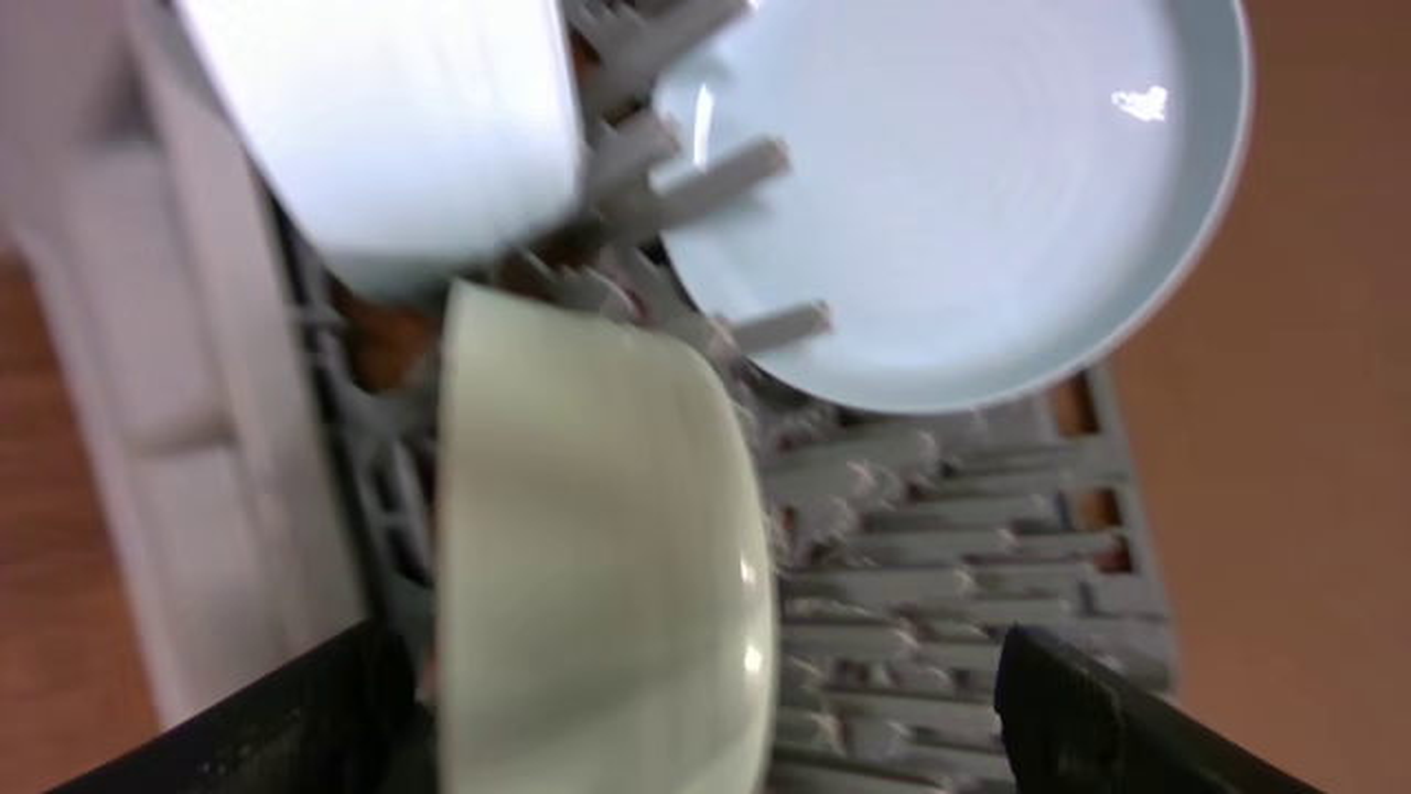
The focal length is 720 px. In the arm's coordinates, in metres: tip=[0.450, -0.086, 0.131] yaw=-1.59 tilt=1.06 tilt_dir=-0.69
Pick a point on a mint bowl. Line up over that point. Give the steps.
Mint bowl: at (594, 552)
Going straight down, the gripper lands at: (643, 655)
Gap right in the image ≈ -0.007 m
Gap up in the image ≈ 0.014 m
Image right, in the arm's axes = (cos(yaw), sin(yaw)) = (cos(-1.59), sin(-1.59)) = (-0.019, -1.000)
Image up, in the arm's axes = (-sin(yaw), cos(yaw)) = (1.000, -0.019)
Move = gap right * image right + gap up * image up = -0.007 * (-0.019, -1.000) + 0.014 * (1.000, -0.019) = (0.014, 0.007) m
Goal = tip + move = (0.450, -0.086) + (0.014, 0.007) = (0.464, -0.079) m
Distance to move = sqrt(0.014^2 + 0.007^2) = 0.016 m
Lined up before the move (within 0.02 m)? 0.016 < 0.02, so yes
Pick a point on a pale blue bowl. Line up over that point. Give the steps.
Pale blue bowl: at (971, 188)
Going straight down, the gripper lands at: (643, 655)
Gap right in the image ≈ 0.145 m
Gap up in the image ≈ 0.151 m
Image right, in the arm's axes = (cos(yaw), sin(yaw)) = (cos(-1.59), sin(-1.59)) = (-0.019, -1.000)
Image up, in the arm's axes = (-sin(yaw), cos(yaw)) = (1.000, -0.019)
Move = gap right * image right + gap up * image up = 0.145 * (-0.019, -1.000) + 0.151 * (1.000, -0.019) = (0.148, -0.148) m
Goal = tip + move = (0.450, -0.086) + (0.148, -0.148) = (0.598, -0.234) m
Distance to move = sqrt(0.148^2 + (-0.148)^2) = 0.209 m
Lined up before the move (within 0.02 m)? 0.209 >= 0.02, so no
